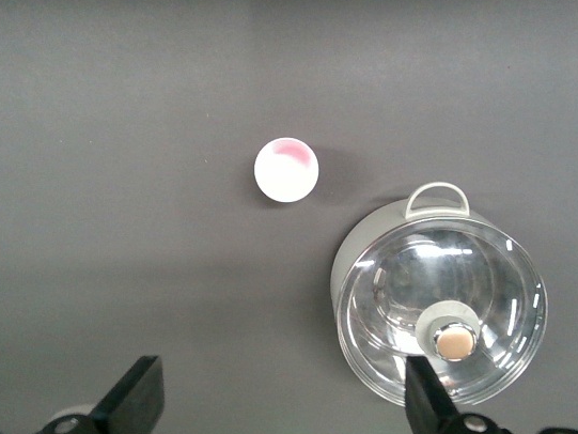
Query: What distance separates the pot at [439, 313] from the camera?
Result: about 42.7 cm
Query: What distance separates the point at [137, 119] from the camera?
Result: about 57.9 cm
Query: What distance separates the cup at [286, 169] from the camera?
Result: about 53.8 cm
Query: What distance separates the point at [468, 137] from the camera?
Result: about 55.1 cm
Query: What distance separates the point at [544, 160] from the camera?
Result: about 54.9 cm
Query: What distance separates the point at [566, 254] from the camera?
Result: about 57.1 cm
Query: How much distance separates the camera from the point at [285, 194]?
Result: about 52.2 cm
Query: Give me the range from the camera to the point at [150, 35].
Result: about 55.5 cm
